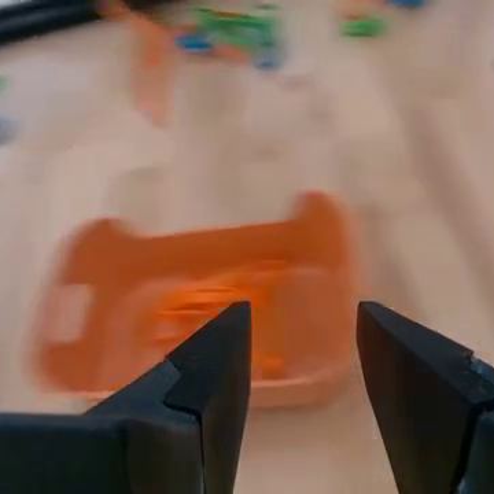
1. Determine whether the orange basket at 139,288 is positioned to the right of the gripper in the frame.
nope
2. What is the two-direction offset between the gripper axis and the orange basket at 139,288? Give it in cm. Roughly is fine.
left: 9 cm / down: 6 cm
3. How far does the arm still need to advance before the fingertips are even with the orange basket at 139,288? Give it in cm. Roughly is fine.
15 cm
